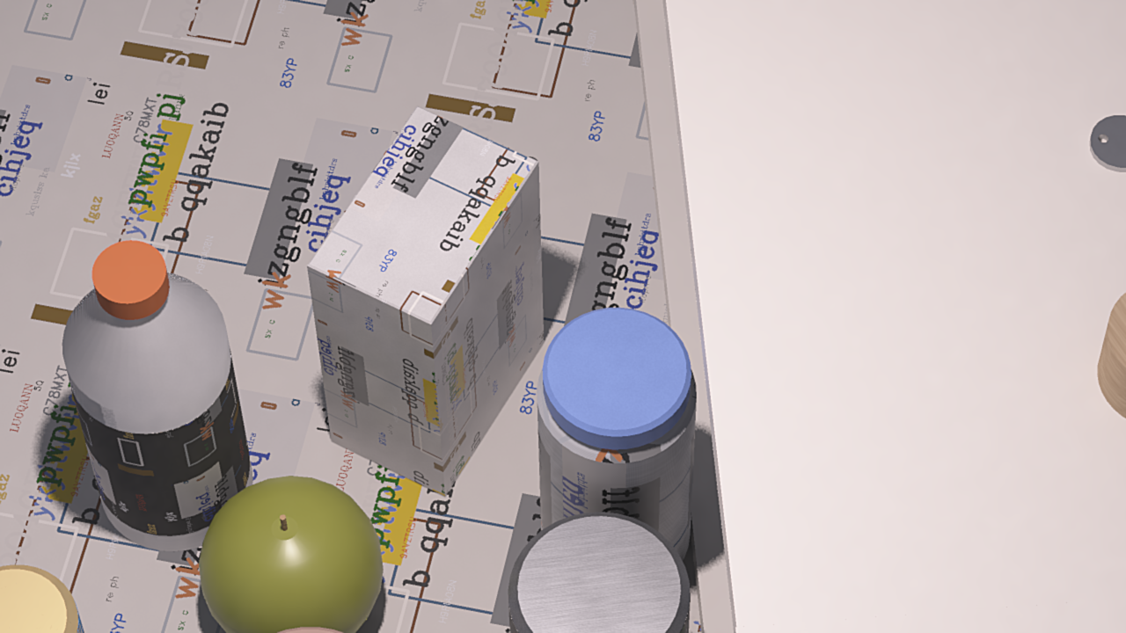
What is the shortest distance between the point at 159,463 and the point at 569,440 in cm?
18.2

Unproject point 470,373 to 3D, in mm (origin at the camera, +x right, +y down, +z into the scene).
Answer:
(-40, 25, 1500)

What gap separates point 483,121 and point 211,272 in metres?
0.150

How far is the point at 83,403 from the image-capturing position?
4.737 feet

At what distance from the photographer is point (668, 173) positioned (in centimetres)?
161.5

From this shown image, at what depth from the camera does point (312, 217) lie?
5.329 ft

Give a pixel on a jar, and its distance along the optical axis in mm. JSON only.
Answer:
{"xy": [617, 423], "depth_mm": 1394}

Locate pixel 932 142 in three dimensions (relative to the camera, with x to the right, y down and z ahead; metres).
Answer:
(0.151, -0.071, 1.415)

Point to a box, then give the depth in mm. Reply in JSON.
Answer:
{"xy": [429, 299], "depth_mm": 1423}

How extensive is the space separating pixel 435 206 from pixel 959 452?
0.824 feet

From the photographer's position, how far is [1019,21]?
56.93 inches

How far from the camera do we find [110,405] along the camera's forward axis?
142.7 cm

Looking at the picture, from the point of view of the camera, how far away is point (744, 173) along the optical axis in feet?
4.622

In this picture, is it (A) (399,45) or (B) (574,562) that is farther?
(A) (399,45)

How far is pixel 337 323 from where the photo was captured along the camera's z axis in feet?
4.794

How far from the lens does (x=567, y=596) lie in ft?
4.594

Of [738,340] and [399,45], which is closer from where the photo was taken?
[738,340]

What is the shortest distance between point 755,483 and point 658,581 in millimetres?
87

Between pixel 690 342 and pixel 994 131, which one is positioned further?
pixel 690 342
